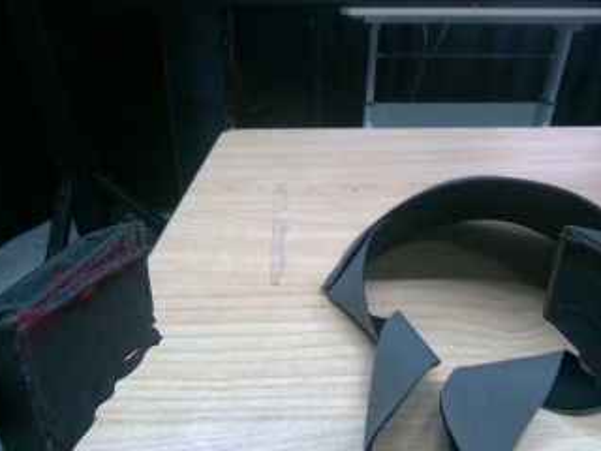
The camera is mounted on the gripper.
In the depth comparison of the point at (130, 395) and the point at (250, 186), the closer one is the point at (130, 395).
Looking through the camera, the point at (419, 309) is about 8.2 inches away.
The depth of the point at (310, 322) is 8.0 inches.
The depth of the point at (250, 350) is 7.4 inches.
The point at (402, 354) lies at a distance from the point at (310, 322) of about 2.2 inches.
The distance separating the point at (130, 395) and the point at (419, 309) is roughly 5.5 inches.
Along the camera's viewing axis, the point at (402, 354) is 6.2 inches out.
